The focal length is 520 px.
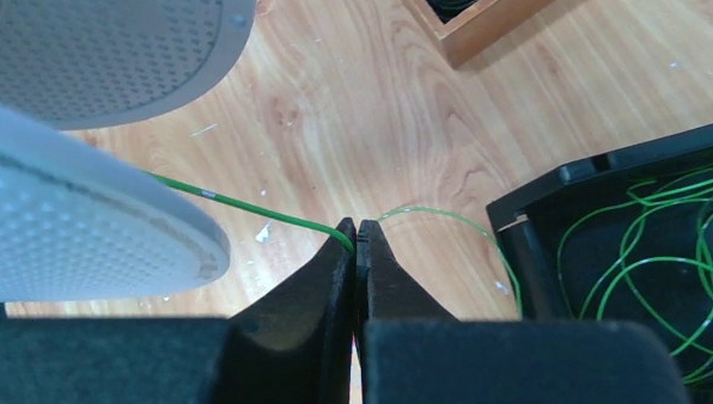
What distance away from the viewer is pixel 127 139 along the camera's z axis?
40.6 centimetres

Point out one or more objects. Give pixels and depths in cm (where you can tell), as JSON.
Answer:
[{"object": "thin green cable strand", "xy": [239, 203]}, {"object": "black box", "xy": [549, 195], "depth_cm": 23.5}]

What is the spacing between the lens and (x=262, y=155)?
36.4 centimetres

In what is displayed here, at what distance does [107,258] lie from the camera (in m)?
0.10

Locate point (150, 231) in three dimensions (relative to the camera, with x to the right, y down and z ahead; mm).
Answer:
(-34, 5, 86)

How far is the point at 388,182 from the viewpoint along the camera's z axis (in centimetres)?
33.2

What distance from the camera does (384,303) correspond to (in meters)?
0.09

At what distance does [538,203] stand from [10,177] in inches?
8.86

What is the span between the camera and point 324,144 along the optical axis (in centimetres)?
35.0

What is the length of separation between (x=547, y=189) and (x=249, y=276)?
0.684 ft

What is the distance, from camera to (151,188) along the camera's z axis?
0.08m

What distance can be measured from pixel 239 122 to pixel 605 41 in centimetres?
25.1

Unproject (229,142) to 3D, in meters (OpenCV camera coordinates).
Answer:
(-0.092, -0.043, 0.375)

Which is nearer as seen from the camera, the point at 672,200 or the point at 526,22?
the point at 672,200

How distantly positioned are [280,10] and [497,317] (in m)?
0.26

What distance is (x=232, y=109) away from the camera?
378mm

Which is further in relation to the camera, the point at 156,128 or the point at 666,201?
the point at 156,128

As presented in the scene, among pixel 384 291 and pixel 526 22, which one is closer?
pixel 384 291
